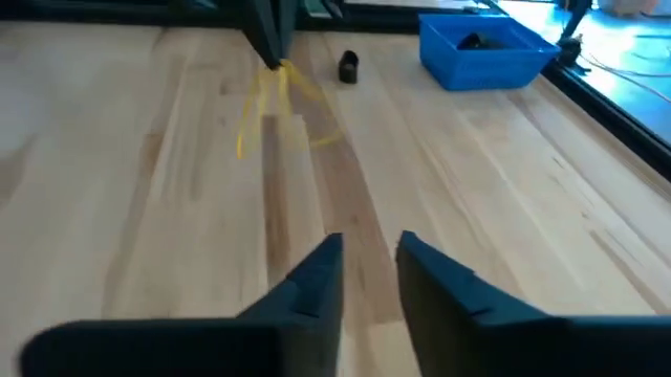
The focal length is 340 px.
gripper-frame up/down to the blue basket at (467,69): 1.8 in up.
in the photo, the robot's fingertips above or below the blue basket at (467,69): Below.
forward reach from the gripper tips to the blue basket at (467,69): 13.3 in.
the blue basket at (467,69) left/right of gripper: Right.
